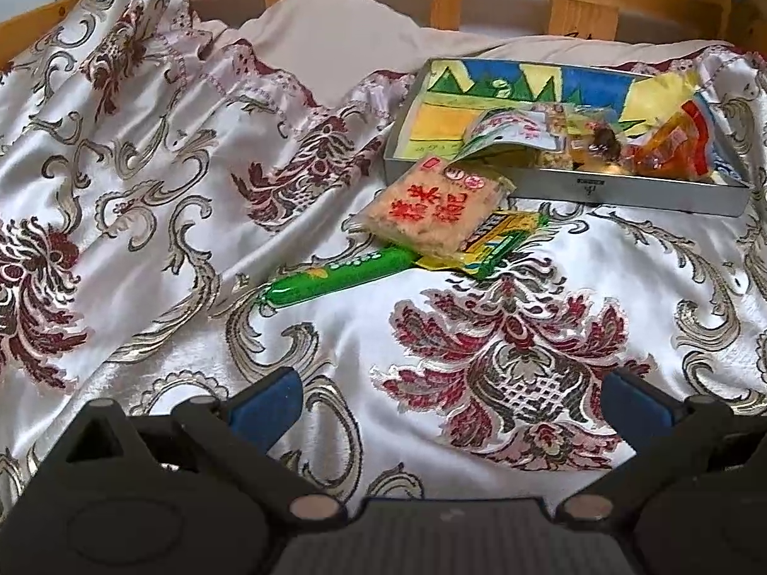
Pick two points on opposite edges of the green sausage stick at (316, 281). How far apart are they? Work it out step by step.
True size ≈ 10.7 cm
Opposite edges: (262, 297), (414, 254)
Size in pixels = √((414 - 262)² + (297 - 254)²) = 158 px
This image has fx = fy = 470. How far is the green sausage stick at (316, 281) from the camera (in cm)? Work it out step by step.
Depth = focal length × true size / size in pixels = 470 × 10.7 / 158 = 31.8 cm
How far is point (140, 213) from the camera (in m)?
0.290
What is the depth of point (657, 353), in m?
0.281
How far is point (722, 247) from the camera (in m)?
0.351
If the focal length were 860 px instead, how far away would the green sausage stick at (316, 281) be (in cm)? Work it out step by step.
Depth = focal length × true size / size in pixels = 860 × 10.7 / 158 = 58.2 cm
